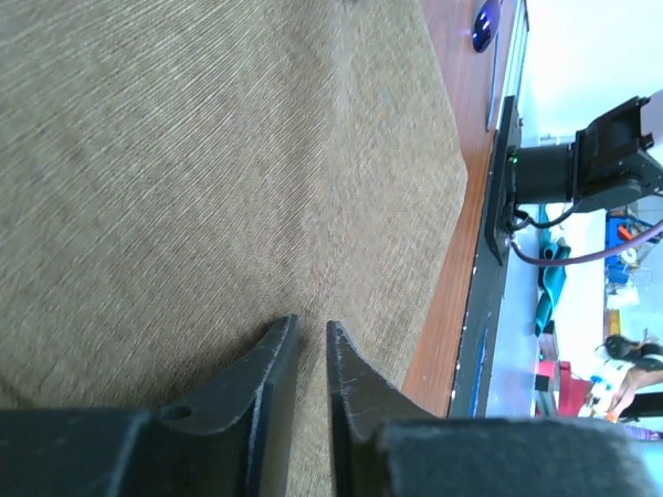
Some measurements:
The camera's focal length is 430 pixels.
Of the two, the spot at pixel 546,406 and the spot at pixel 304,204, which one is farther back? Tell me briefly.
Probably the spot at pixel 546,406.
By what amount is the spot at pixel 66,101 deeper than the spot at pixel 4,458? Measure in inches. Round it. Tell me briefly.
About 2 in.
What's the z-distance of the spot at pixel 146,161 from the camera? Measure in inches. Round it. Tell me briefly.
It's roughly 4 in from the lens.
Give the depth of the spot at pixel 357,190 relative to the camera. Measure in inches. Round it. Tell me briefly.
The depth is 8 in.
how far between the spot at pixel 4,458 and the spot at pixel 357,190
Measure in inches. Round it. Tell me briefly.
The distance is about 7 in.
